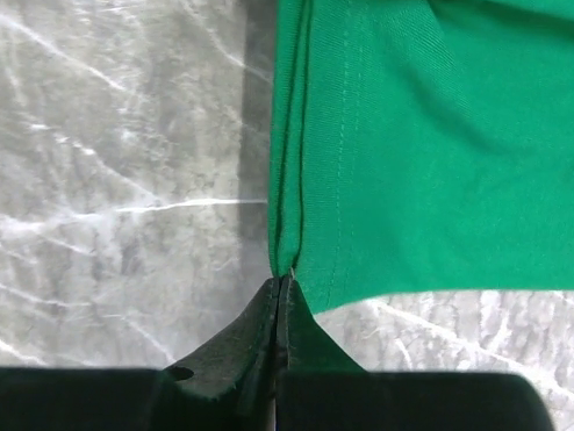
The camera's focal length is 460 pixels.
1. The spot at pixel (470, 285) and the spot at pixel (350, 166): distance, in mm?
Roughly 79 mm.
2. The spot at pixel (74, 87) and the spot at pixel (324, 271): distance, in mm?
Roughly 109 mm.
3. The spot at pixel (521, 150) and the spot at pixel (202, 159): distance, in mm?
Roughly 119 mm.
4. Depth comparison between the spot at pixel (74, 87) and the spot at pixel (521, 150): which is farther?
the spot at pixel (521, 150)
